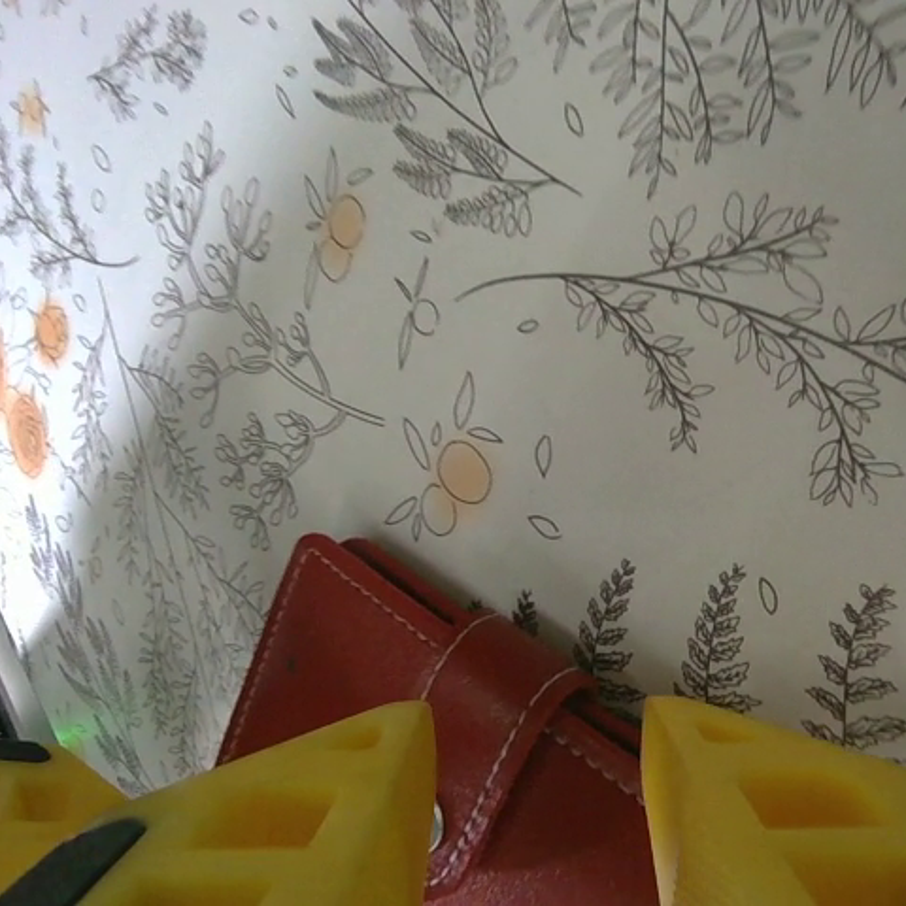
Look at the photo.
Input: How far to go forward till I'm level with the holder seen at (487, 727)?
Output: 1.3 cm ahead.
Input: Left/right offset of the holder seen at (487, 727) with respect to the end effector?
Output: About 0.7 cm to the left.
